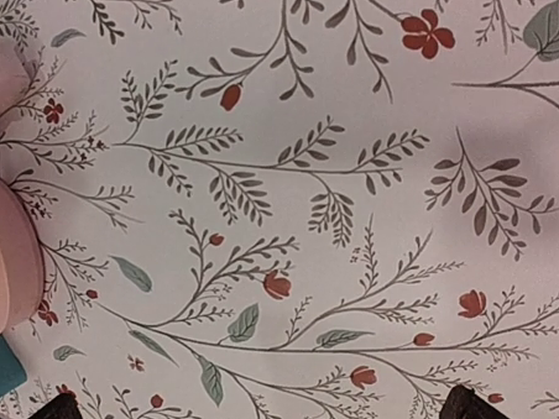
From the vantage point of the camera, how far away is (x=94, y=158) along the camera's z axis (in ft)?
0.628

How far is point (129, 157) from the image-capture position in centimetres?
18.5

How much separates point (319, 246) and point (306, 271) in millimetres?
12

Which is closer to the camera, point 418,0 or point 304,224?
point 418,0

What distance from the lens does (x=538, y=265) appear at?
0.468ft

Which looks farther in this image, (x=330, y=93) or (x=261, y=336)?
(x=261, y=336)

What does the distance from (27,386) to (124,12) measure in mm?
265

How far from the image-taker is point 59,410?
81mm

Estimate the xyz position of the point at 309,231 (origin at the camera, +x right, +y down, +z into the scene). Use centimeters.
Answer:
(1.2, 0.9, 16.7)

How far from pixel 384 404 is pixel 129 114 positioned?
0.575 ft

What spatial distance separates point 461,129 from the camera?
0.142m

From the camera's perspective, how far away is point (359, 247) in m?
0.163

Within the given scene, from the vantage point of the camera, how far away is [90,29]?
17.7 centimetres

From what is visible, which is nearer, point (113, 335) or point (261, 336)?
point (261, 336)

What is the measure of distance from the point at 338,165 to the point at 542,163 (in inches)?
3.09

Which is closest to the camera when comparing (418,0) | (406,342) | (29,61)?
(418,0)

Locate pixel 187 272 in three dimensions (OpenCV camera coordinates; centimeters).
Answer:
(-4.2, 2.9, 18.8)

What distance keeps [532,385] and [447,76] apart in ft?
0.442

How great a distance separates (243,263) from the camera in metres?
0.179

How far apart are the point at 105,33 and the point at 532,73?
0.598ft

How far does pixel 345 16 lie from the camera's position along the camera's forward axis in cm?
14.5

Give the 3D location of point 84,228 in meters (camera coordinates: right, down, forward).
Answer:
(-0.100, 0.010, 0.202)

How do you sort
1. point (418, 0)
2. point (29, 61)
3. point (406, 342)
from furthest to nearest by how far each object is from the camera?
point (29, 61)
point (406, 342)
point (418, 0)
